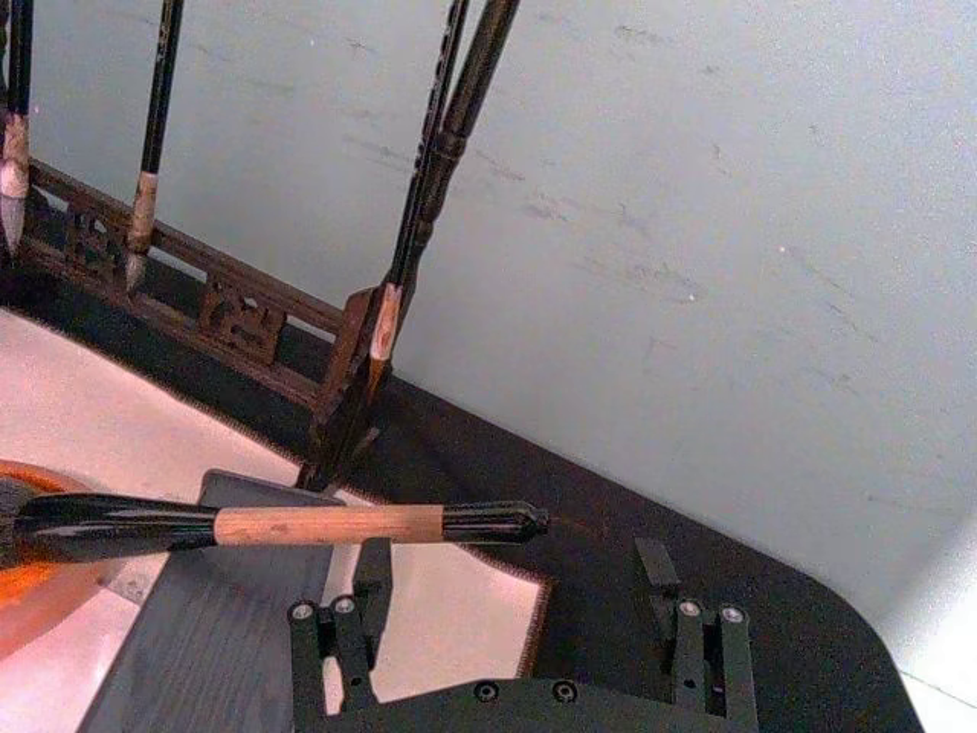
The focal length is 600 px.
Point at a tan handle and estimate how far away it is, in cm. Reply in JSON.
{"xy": [241, 526], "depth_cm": 21.1}
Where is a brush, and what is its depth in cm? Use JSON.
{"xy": [46, 527], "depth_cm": 21.3}
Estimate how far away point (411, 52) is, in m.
0.406
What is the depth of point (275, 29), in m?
0.426
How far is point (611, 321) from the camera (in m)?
0.433
